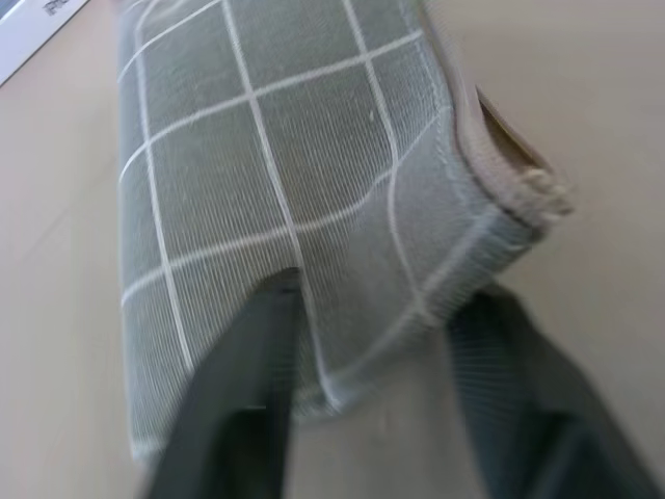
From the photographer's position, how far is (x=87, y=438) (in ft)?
0.402

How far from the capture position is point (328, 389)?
96 mm

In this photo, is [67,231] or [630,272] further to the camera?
[67,231]

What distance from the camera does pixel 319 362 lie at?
0.094 meters

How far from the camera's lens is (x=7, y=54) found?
299mm

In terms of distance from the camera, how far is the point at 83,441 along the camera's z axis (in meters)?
0.123

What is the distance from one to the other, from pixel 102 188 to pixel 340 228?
0.450 ft

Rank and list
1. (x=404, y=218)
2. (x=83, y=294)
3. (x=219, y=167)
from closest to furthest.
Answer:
(x=404, y=218) → (x=219, y=167) → (x=83, y=294)

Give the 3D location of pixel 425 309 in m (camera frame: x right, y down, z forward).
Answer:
(0.018, 0.011, 0.080)

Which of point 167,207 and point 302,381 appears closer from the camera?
point 302,381

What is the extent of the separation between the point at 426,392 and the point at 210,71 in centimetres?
10.6

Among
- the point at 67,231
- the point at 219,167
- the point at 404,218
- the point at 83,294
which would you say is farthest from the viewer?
the point at 67,231

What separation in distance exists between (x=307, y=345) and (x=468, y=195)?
0.049 meters

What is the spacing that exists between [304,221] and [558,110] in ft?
0.242

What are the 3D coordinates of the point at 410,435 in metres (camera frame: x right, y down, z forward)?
(0.016, 0.039, 0.086)

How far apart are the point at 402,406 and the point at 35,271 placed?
0.174 m

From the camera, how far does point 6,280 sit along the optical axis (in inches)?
7.33

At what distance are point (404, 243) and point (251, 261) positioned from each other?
4.3 cm

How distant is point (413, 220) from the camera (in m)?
0.078

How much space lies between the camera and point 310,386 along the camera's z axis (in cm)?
9.5

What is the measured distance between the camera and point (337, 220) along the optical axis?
10.2 cm

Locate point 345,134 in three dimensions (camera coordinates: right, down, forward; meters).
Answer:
(0.003, -0.031, 0.106)
